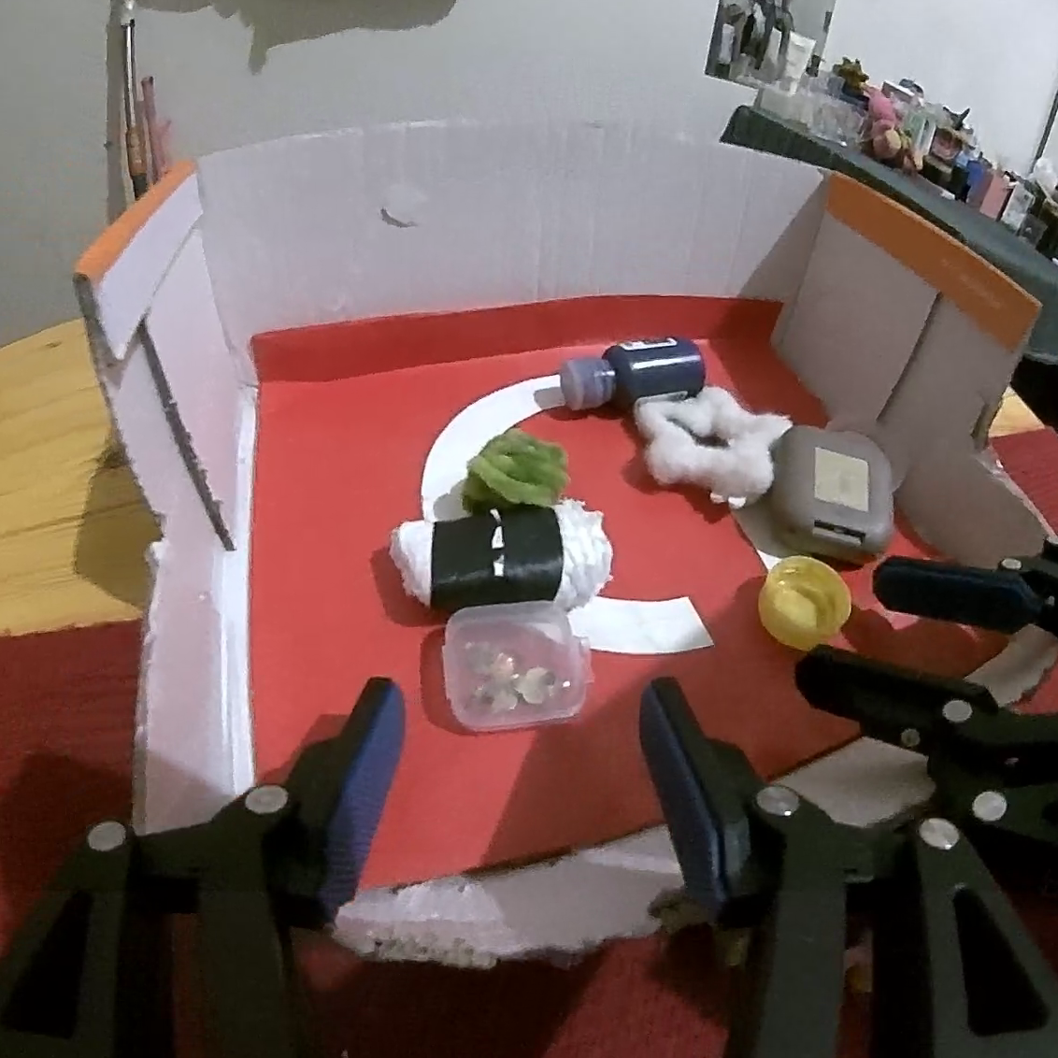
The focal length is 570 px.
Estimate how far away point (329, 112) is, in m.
0.807
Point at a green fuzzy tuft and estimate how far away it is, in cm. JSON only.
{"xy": [515, 473], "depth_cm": 17.3}
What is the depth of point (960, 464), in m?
0.181
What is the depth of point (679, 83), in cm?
87.0
